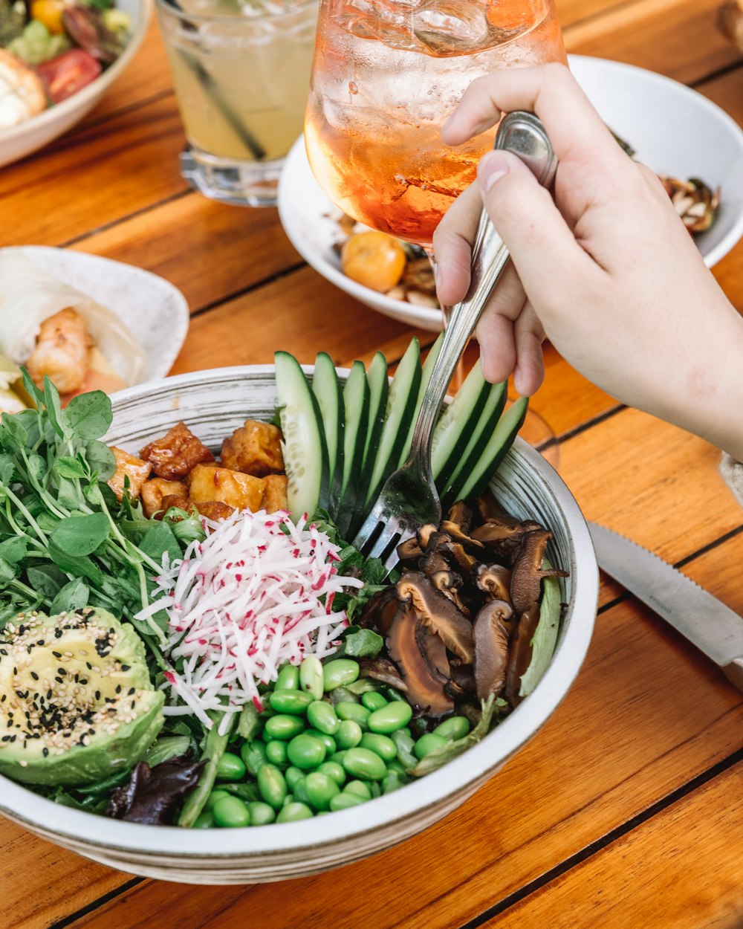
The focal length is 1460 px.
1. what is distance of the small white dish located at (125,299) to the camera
about 73.0 centimetres
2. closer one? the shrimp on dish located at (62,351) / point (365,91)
point (365,91)
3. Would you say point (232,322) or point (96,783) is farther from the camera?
point (232,322)
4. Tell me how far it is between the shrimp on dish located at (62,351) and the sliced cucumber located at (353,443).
about 17.6 centimetres
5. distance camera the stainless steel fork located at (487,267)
about 51.6 centimetres
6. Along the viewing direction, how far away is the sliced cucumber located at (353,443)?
about 58.6 centimetres
